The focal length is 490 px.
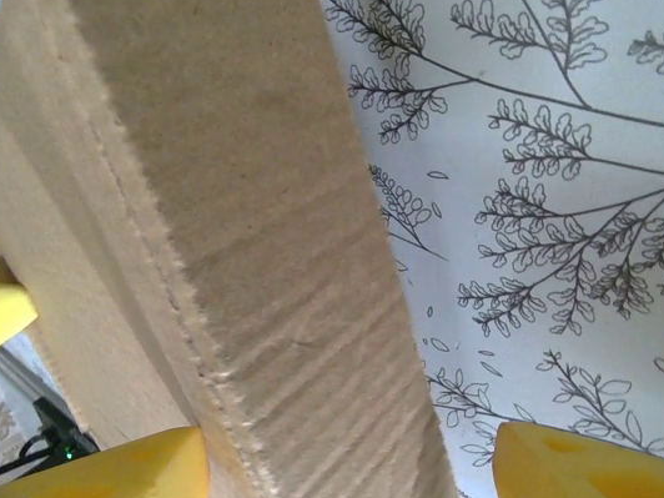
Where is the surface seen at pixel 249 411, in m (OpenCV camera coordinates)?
(-0.013, 0.026, 0.078)

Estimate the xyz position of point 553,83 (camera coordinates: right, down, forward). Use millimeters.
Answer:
(38, -29, 83)

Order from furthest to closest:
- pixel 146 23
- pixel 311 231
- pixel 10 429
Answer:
1. pixel 10 429
2. pixel 311 231
3. pixel 146 23

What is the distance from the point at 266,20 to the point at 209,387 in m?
0.057

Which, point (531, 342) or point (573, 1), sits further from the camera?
point (531, 342)

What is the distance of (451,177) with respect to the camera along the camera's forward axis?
10.3 centimetres

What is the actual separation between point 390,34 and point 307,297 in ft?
0.186

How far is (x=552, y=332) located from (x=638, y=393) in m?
0.020

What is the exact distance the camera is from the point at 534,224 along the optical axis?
95 mm

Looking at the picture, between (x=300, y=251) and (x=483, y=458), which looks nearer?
(x=300, y=251)

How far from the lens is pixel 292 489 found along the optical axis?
85 mm

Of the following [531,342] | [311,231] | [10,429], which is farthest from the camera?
[10,429]

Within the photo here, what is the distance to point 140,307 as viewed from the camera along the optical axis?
0.089m

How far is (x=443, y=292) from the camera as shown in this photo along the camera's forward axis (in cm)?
11.7

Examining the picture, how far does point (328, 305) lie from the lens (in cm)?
8.7

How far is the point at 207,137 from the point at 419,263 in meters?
0.065

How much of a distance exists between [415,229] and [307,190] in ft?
0.131

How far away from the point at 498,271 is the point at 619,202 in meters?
0.028

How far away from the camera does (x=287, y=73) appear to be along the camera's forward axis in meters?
0.079

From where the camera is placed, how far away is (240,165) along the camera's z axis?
7.4cm

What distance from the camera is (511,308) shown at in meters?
0.106

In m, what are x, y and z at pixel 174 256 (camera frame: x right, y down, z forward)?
(-0.022, 0.001, 0.069)

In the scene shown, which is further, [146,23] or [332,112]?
[332,112]
